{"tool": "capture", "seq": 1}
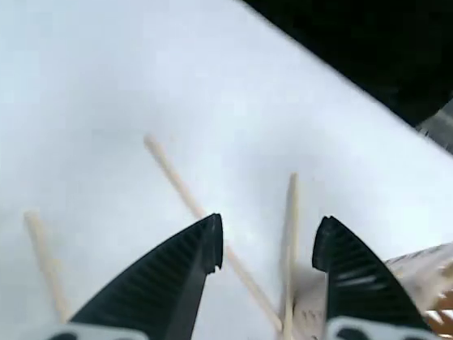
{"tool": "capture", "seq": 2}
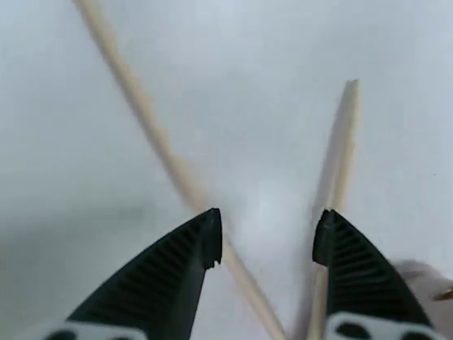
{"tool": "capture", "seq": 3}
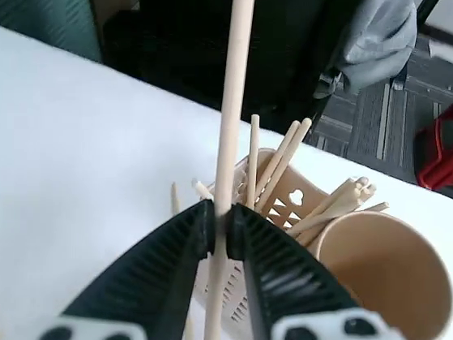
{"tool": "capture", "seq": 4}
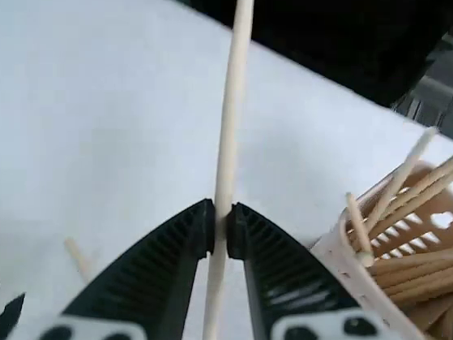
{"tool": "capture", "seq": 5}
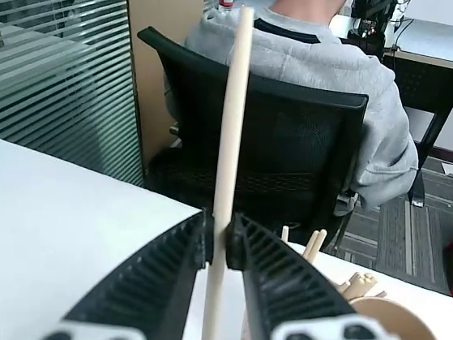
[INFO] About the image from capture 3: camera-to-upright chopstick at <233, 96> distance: 13 centimetres
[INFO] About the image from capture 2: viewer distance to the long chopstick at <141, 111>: 15 centimetres
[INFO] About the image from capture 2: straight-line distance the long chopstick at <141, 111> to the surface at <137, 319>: 9 centimetres
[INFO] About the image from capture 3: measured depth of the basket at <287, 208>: 27 centimetres
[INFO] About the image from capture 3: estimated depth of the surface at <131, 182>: 41 centimetres
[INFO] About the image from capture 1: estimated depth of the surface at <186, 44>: 36 centimetres
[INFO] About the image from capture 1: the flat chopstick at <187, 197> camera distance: 30 centimetres
